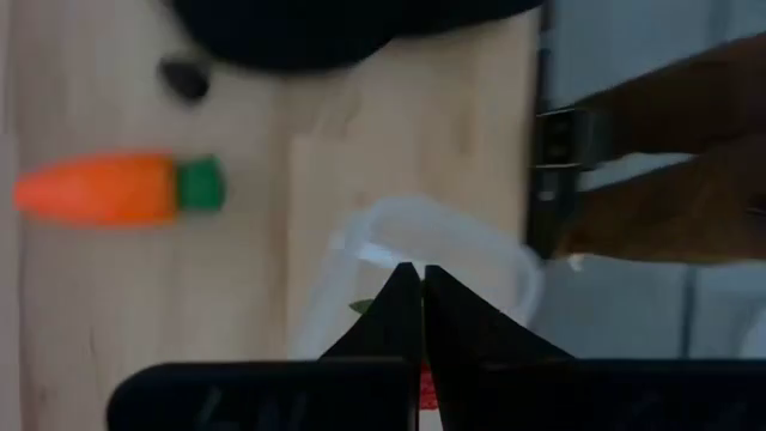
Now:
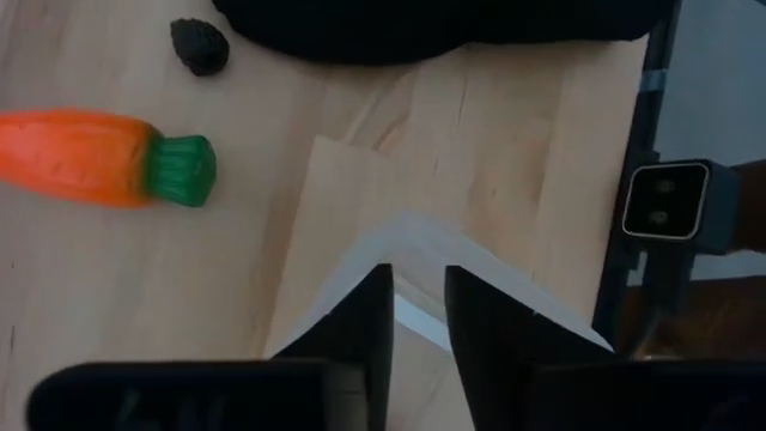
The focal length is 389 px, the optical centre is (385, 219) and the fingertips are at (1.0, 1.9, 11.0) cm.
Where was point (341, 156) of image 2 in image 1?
[316, 147]
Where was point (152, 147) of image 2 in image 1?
[179, 176]
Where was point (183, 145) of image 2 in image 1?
[201, 168]
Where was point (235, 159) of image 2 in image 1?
[233, 166]
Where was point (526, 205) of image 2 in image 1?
[457, 152]
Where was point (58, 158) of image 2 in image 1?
[100, 198]
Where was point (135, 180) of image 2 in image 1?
[164, 202]
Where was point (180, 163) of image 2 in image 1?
[203, 184]
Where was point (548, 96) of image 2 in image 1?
[464, 64]
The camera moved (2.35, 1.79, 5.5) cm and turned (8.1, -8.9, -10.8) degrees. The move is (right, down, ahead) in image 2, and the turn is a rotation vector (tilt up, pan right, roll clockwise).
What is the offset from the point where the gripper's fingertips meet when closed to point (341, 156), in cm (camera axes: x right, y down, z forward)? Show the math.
Same point in image 1: (316, 147)
Lens distortion: small
Corrected for the turn = (316, 147) rotated by (-8.1, 8.9, 10.8) degrees = (387, 197)
Disparity in x = 387 - 341 = 46 px
Pixels from centre = 387 - 385 = 2 px
Depth = (focal length × move right - pixels from centre × move ahead) / disparity = (389 × 2.35 - 2 × 5.5) / 46 = (914.15 - 11) / 46 = 903.15 / 46 = 19.6 cm
Right of the camera = (x - centre x) × depth / focal length = (341 - 385) × 19.6 / 389 = -2.2 cm
Down from the camera = (y - centre y) × depth / focal length = (156 - 219) × 19.6 / 389 = -3.2 cm
Offset = (right, down, depth) - fingertips = (-2.2, -3.2, 19.6) - (1.0, 1.9, 11.0) = (-3.2, -5.1, 8.6) cm
Would closing now pinch that exact spot? no
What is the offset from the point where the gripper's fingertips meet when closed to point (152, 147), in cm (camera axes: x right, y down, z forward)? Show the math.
Same point in image 1: (179, 176)
Lens distortion: small
Corrected for the turn = (179, 176) rotated by (-8.1, 8.9, 10.8) degrees = (258, 202)
Disparity in x = 258 - 152 = 106 px
Pixels from centre = 258 - 385 = -127 px
Depth = (focal length × move right - pixels from centre × move ahead) / disparity = (389 × 2.35 - (-127) × 5.5) / 106 = (914.15 - (-698.5)) / 106 = 1612.65 / 106 = 15.2 cm
Right of the camera = (x - centre x) × depth / focal length = (152 - 385) × 15.2 / 389 = -9.1 cm
Down from the camera = (y - centre y) × depth / focal length = (147 - 219) × 15.2 / 389 = -2.8 cm
Offset = (right, down, depth) - fingertips = (-9.1, -2.8, 15.2) - (1.0, 1.9, 11.0) = (-10.1, -4.7, 4.2) cm
Would closing now pinch that exact spot? no
